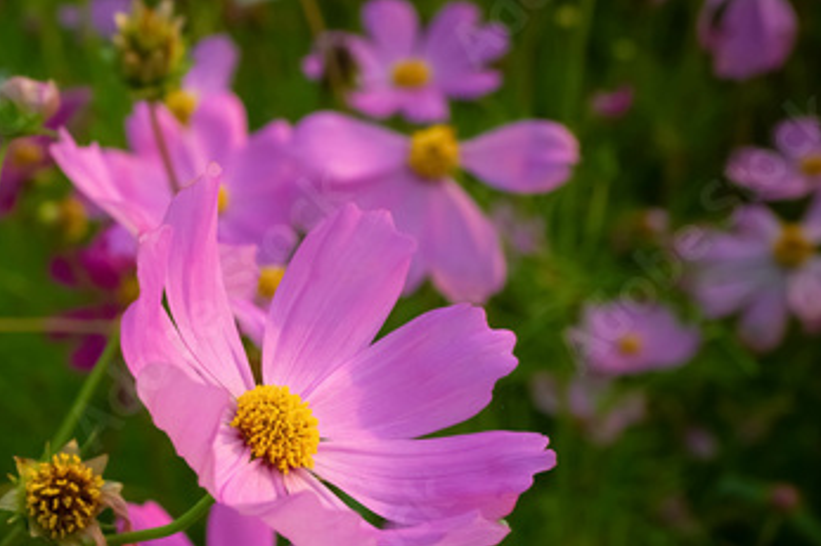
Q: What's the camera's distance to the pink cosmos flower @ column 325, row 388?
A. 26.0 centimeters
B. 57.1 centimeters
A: A.
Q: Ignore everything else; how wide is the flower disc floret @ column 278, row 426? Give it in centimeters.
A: 1.5 centimeters
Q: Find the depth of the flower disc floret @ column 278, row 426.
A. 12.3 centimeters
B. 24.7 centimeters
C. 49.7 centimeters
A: B.
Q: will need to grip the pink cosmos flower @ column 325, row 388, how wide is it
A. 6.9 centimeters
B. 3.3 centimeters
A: A.
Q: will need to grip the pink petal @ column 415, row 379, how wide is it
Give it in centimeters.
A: 1.7 centimeters
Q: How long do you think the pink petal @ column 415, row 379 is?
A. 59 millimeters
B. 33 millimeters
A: B.
